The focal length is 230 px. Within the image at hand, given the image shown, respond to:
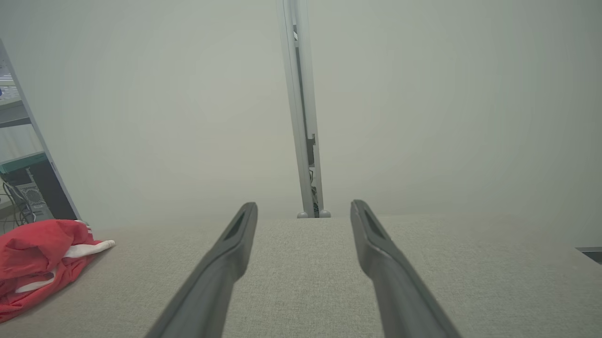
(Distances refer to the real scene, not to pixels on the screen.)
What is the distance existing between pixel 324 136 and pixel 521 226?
484 mm

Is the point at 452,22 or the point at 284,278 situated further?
the point at 452,22

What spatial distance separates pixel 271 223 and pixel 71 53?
83.7 cm

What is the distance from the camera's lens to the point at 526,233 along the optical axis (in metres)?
0.354

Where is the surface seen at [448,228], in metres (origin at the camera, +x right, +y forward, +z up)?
(0.254, 0.395, -0.069)

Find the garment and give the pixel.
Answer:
(37, 262)

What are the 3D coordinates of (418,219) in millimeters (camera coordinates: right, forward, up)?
(223, 436, -59)

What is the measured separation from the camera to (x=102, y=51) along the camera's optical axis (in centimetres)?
66.8

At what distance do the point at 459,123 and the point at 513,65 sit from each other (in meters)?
0.175

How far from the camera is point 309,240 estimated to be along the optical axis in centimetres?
39.9

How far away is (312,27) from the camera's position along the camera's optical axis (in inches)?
23.29

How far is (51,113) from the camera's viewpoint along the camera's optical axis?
2.499 feet

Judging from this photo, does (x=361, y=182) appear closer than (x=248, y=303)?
No

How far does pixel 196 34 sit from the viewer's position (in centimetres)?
62.6

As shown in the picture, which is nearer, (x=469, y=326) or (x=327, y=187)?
(x=469, y=326)

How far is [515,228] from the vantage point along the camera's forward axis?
36.9 cm

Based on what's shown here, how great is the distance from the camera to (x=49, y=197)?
47.66 inches

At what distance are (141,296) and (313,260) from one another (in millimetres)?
240
